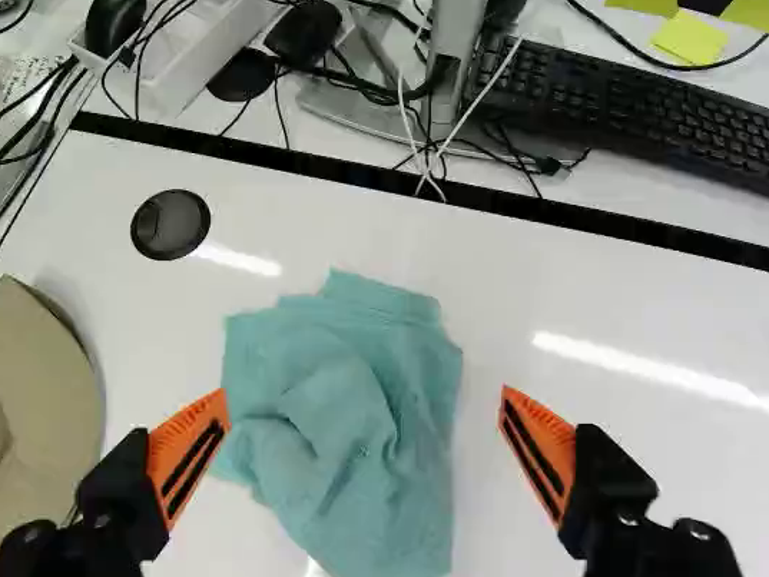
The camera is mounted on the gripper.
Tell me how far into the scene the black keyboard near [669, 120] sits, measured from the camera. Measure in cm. The camera is 35.9 centimeters from the black keyboard near [669, 120].
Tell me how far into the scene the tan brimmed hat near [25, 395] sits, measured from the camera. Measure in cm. The camera is 30.4 centimeters from the tan brimmed hat near [25, 395].
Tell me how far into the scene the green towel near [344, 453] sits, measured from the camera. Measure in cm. The camera is 26.1 centimeters from the green towel near [344, 453].
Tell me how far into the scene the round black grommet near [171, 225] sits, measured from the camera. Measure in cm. The camera is 37.5 centimeters from the round black grommet near [171, 225].
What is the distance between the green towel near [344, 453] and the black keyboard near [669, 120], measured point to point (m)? Looks like 0.480 meters.
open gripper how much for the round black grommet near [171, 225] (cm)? It's about 8.9 centimeters across.
